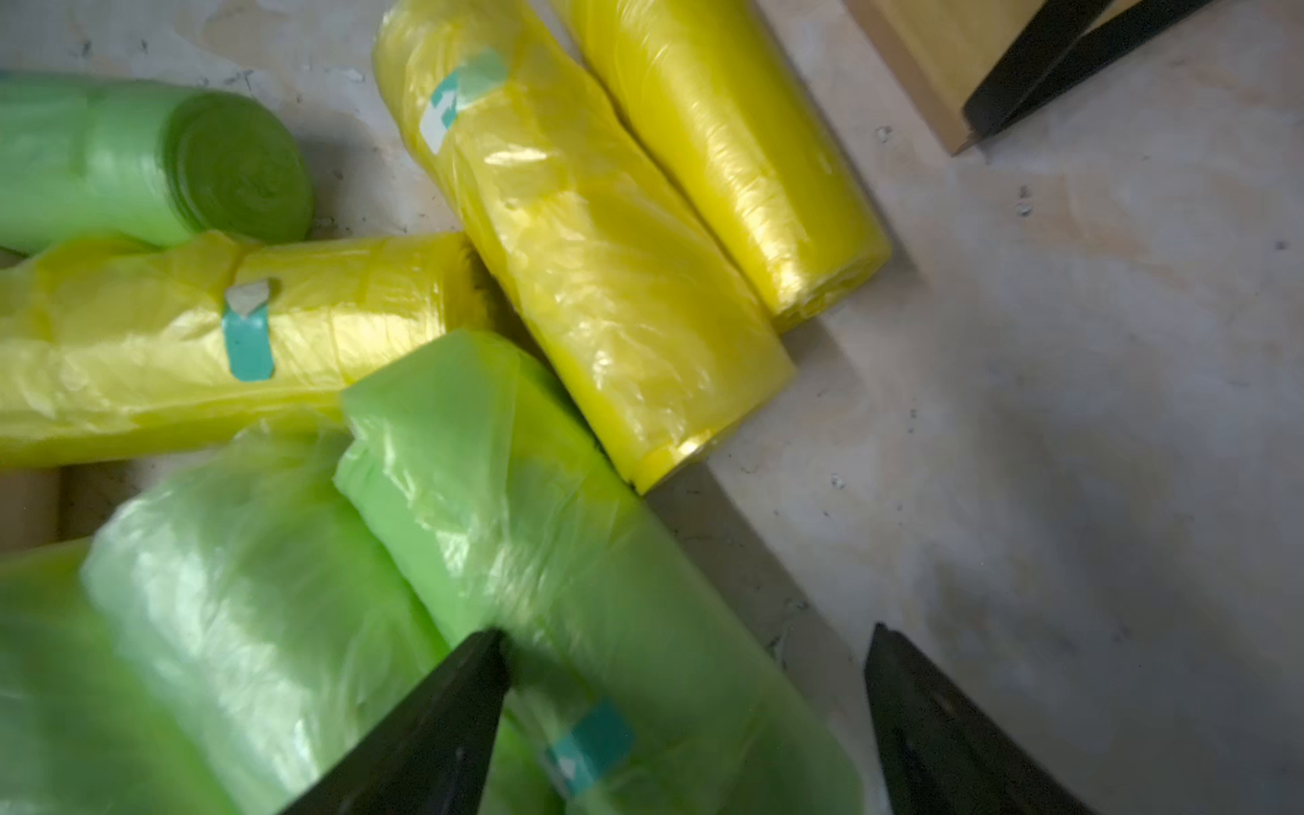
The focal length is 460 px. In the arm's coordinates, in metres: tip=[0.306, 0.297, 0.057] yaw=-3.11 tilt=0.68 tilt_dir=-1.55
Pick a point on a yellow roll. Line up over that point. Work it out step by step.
Yellow roll: at (636, 303)
Where the gripper would land: (676, 656)
Error right in the image ≈ -0.010 m
Error up in the image ≈ 0.069 m
Image right, in the arm's axes = (cos(yaw), sin(yaw)) = (cos(-3.11), sin(-3.11)) = (-1.000, -0.032)
Image up, in the arm's axes = (-sin(yaw), cos(yaw)) = (0.032, -1.000)
Move = error right × image right + error up × image up = -0.010 × (-1.000, -0.032) + 0.069 × (0.032, -1.000) = (0.012, -0.069) m
Goal = tip + move = (0.306, 0.297) + (0.012, -0.069) = (0.318, 0.228) m
Distance to move = √(0.012² + (-0.069)²) = 0.070 m
Lined up already (within 0.02 m)? 0.070 ≥ 0.02, so no
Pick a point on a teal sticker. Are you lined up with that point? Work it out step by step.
Teal sticker: at (595, 748)
Where the gripper would land: (676, 656)
Error right in the image ≈ -0.015 m
Error up in the image ≈ -0.012 m
Image right, in the arm's axes = (cos(yaw), sin(yaw)) = (cos(-3.11), sin(-3.11)) = (-1.000, -0.032)
Image up, in the arm's axes = (-sin(yaw), cos(yaw)) = (0.032, -1.000)
Move = error right × image right + error up × image up = -0.015 × (-1.000, -0.032) + (-0.012) × (0.032, -1.000) = (0.015, 0.012) m
Goal = tip + move = (0.306, 0.297) + (0.015, 0.012) = (0.321, 0.309) m
Distance to move = √(0.015² + 0.012²) = 0.019 m
Lined up (within 0.02 m)? 0.019 < 0.02, so yes
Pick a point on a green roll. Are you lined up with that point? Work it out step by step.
Green roll: at (156, 162)
Where the gripper would land: (676, 656)
Error right in the image ≈ -0.133 m
Error up in the image ≈ 0.106 m
Image right, in the arm's axes = (cos(yaw), sin(yaw)) = (cos(-3.11), sin(-3.11)) = (-1.000, -0.032)
Image up, in the arm's axes = (-sin(yaw), cos(yaw)) = (0.032, -1.000)
Move = error right × image right + error up × image up = -0.133 × (-1.000, -0.032) + 0.106 × (0.032, -1.000) = (0.136, -0.102) m
Goal = tip + move = (0.306, 0.297) + (0.136, -0.102) = (0.442, 0.195) m
Distance to move = √(0.136² + (-0.102)²) = 0.170 m
Lined up (within 0.02 m)? 0.170 ≥ 0.02, so no
